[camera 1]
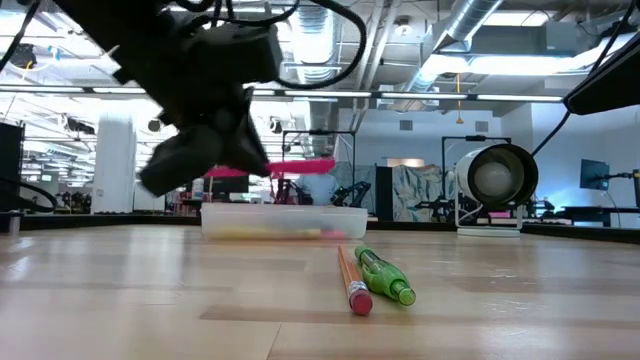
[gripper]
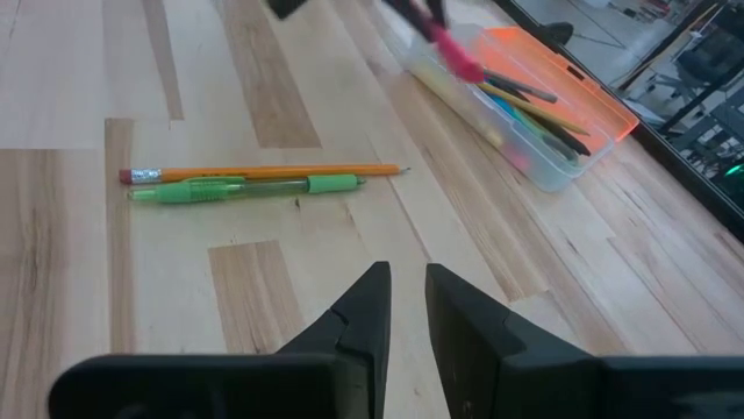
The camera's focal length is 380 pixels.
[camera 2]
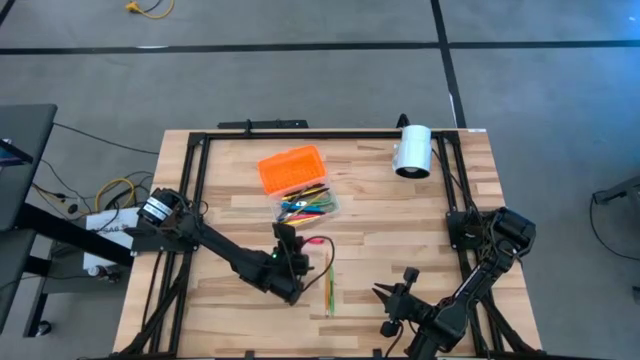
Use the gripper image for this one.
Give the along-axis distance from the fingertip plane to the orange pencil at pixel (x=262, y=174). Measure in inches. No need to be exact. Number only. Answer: 5
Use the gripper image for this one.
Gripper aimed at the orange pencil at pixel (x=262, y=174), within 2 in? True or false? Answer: false
